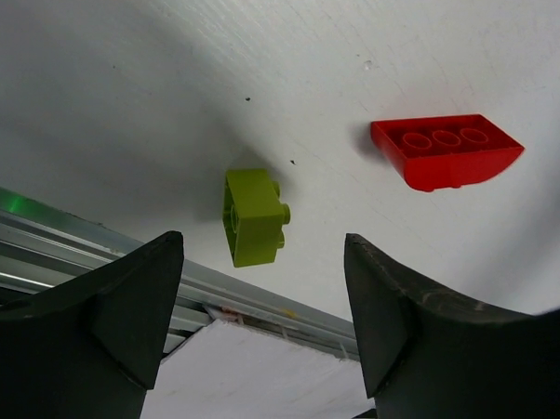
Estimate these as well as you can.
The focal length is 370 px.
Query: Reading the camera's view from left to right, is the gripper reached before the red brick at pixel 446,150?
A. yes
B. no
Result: A
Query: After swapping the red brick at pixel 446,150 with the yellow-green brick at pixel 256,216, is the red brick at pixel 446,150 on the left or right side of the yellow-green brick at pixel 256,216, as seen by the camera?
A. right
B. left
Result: B
